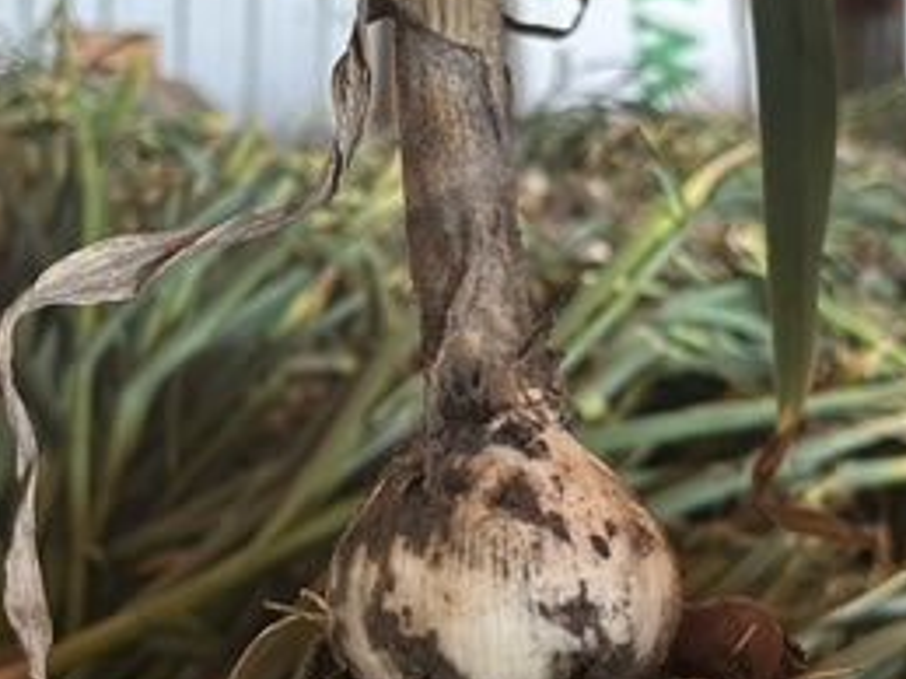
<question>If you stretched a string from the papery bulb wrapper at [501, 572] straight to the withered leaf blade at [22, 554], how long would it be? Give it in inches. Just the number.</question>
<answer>3.0</answer>
